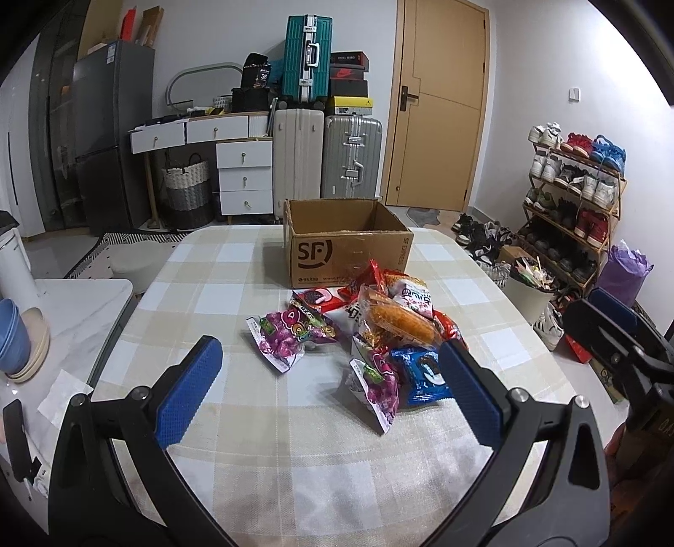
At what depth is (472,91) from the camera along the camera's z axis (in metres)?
2.079

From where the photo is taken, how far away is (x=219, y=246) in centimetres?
64.3

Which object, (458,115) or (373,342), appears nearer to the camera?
(373,342)

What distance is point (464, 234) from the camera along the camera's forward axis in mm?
2312

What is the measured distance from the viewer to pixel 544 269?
1165 millimetres

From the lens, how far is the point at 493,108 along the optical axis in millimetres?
2220

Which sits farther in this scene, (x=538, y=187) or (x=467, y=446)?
(x=538, y=187)

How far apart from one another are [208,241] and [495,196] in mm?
3037

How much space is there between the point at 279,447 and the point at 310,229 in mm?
488

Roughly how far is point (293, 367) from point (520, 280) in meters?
1.372

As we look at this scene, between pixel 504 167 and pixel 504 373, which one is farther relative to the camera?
pixel 504 167

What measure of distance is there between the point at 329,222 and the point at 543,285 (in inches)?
50.82

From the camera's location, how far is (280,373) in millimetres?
338

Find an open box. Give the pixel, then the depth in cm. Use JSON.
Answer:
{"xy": [337, 236], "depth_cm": 47.1}

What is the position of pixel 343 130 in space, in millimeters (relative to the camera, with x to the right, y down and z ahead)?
(91, -973, 1672)

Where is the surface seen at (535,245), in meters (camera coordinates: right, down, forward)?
(1.726, -0.178, 1.686)

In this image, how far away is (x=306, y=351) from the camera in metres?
0.373

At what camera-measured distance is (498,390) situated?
0.070 m
